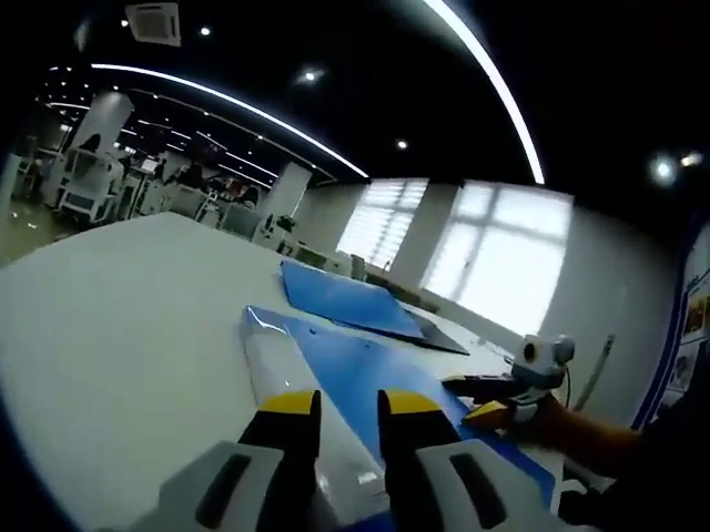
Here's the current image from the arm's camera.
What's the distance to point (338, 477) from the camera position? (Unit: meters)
0.082 meters

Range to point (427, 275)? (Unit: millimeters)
3085 millimeters

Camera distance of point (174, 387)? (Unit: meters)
0.100 meters

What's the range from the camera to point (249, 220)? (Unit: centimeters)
245.2 centimeters

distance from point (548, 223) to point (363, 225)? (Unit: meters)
3.326 meters

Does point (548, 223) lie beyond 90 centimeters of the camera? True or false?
true

